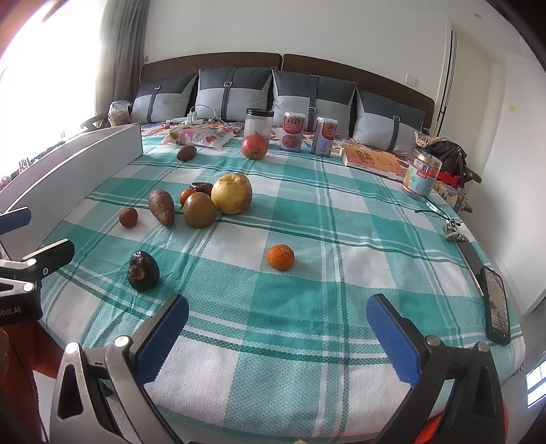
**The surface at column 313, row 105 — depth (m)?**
1.170 m

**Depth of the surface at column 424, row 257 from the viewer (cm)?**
29.3 cm

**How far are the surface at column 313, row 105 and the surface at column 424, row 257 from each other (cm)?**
124.4 cm

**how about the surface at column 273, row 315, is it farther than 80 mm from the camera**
yes

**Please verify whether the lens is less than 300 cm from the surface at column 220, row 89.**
yes

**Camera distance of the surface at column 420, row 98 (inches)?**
44.3 in

